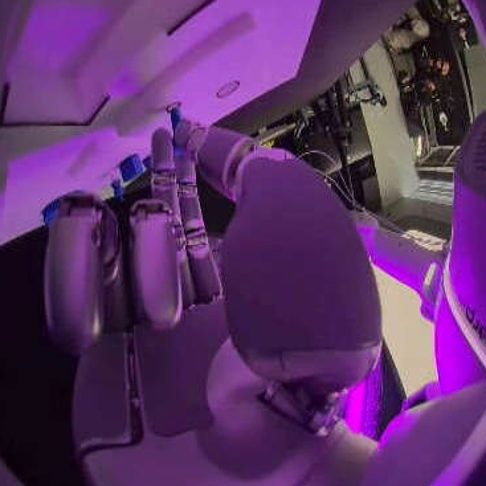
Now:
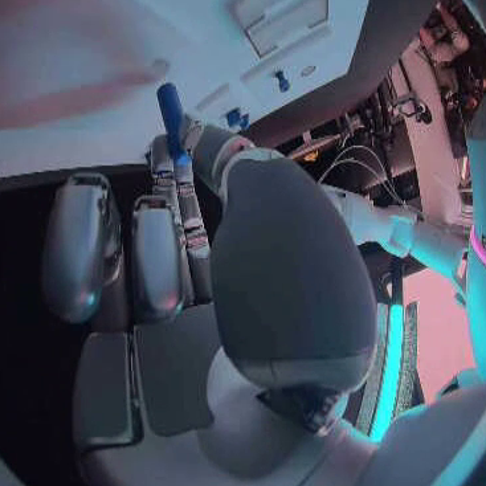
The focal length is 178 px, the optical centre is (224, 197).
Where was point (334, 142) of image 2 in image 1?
[290, 131]
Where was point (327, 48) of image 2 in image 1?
[258, 51]
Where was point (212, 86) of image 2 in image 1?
[71, 155]
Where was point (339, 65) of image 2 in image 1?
[283, 69]
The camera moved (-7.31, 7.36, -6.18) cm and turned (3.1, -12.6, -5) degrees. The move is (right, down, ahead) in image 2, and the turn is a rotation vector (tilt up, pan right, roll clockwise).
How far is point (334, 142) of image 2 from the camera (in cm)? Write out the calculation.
Same point in image 1: (290, 131)
Lens distortion: too large to triangulate
Depth by eye ≈ 143.9 cm
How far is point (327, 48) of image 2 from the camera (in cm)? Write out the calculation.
Same point in image 1: (258, 51)
Lens distortion: too large to triangulate
Depth by eye ≈ 17.6 cm
